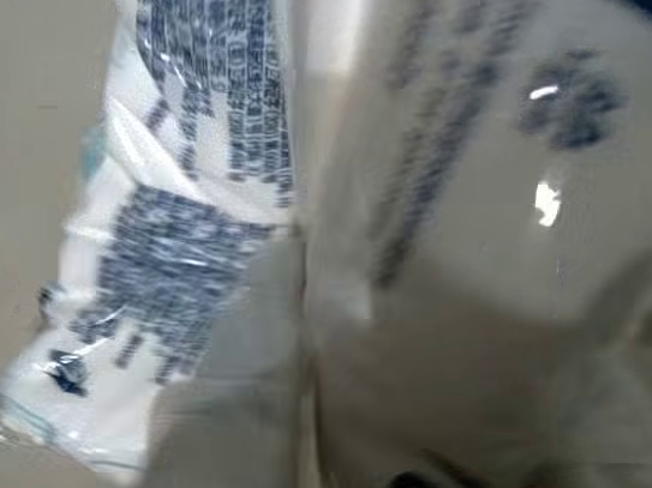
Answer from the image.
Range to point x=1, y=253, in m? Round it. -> Point x=1, y=253 has a depth from the camera of 0.15 meters.
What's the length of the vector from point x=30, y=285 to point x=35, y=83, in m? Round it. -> Measured in 3D, the distance from point x=30, y=285 to point x=35, y=83 is 0.04 meters.
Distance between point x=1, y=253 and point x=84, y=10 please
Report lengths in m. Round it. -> The 3D distance between point x=1, y=253 and point x=84, y=10 comes to 0.05 meters.
